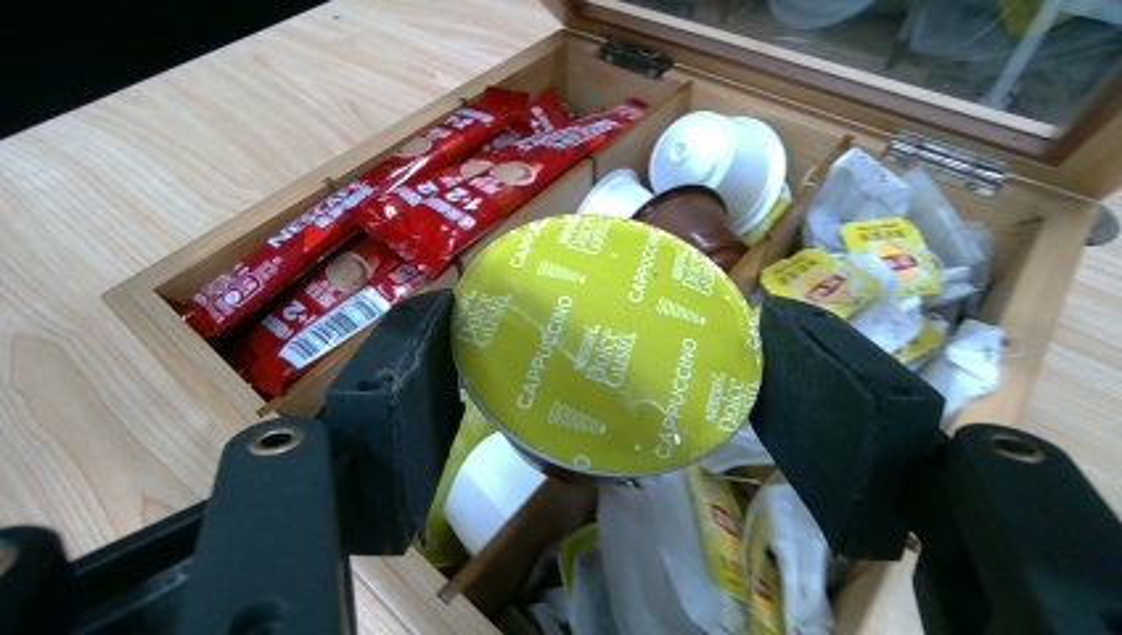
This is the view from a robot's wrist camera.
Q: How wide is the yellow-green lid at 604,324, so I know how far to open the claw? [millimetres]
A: Close to 45 millimetres.
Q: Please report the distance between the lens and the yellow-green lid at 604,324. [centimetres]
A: I'd say 8.4 centimetres.
